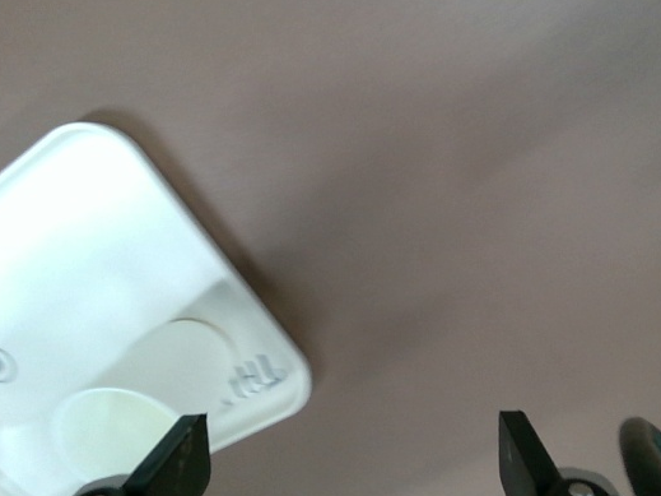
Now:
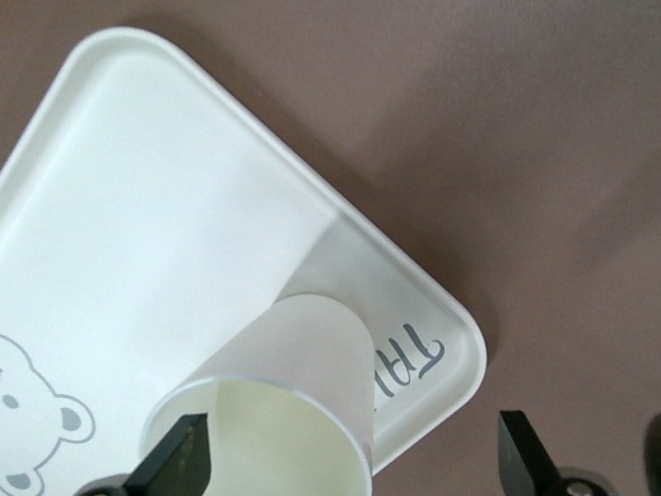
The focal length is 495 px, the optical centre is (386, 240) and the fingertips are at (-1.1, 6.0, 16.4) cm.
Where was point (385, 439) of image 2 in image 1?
[232, 425]
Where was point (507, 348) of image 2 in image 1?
[329, 384]
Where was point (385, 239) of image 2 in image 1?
[256, 298]
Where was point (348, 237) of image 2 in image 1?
[229, 290]
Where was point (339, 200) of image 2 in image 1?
[226, 267]
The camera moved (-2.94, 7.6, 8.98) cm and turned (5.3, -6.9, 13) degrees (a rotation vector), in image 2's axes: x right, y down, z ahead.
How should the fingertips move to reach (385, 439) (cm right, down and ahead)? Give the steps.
Same point in image 1: (232, 425)
Lens distortion: small
Corrected for the turn = (232, 425) rotated by (-5.3, 6.9, -13) degrees = (341, 498)
Parallax in y = 498 − 439 = 59 px
Pixels from centre = 498 − 240 = 258 px
Depth = (focal length × move down − pixels from centre × move ahead) ÷ parallax = (495 × 7.6 − 258 × 8.98) ÷ 59 = (3762 − 2316.84) ÷ 59 = 1445.16 ÷ 59 = 24.5 cm
Right of the camera = (x − centre x) × depth ÷ focal length = (385 − 386) × 24.5 ÷ 495 = 0.0 cm
Down from the camera = (y − centre y) × depth ÷ focal length = (439 − 240) × 24.5 ÷ 495 = 9.8 cm
From the fingertips = (right, down, depth) − fingertips = (0.0, 9.8, 24.5) − (-1.1, 6.0, 16.4) = (1.1, 3.8, 8.1) cm
Between the fingers? no
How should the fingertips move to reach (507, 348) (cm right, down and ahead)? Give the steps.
Same point in image 1: (329, 384)
Lens distortion: small
Corrected for the turn = (329, 384) rotated by (-5.3, 6.9, -13) degrees = (428, 437)
Parallax in y = 437 − 348 = 89 px
Pixels from centre = 437 − 240 = 197 px
Depth = (focal length × move down − pixels from centre × move ahead) ÷ parallax = (495 × 7.6 − 197 × 8.98) ÷ 89 = (3762 − 1769.06) ÷ 89 = 1992.94 ÷ 89 = 22.4 cm
Right of the camera = (x − centre x) × depth ÷ focal length = (507 − 386) × 22.4 ÷ 495 = 5.5 cm
Down from the camera = (y − centre y) × depth ÷ focal length = (348 − 240) × 22.4 ÷ 495 = 4.9 cm
From the fingertips = (right, down, depth) − fingertips = (5.5, 4.9, 22.4) − (-1.1, 6.0, 16.4) = (6.6, -1.1, 6.0) cm
Between the fingers? no
